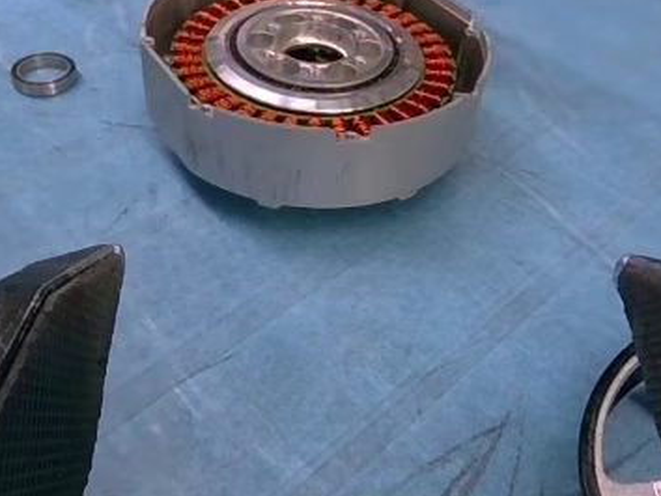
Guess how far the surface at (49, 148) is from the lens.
206 mm
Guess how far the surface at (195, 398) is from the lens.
153 mm
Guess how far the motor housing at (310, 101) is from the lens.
185 mm
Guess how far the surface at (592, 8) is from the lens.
289 mm
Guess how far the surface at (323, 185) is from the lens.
176 mm
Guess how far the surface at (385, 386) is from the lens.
159 mm
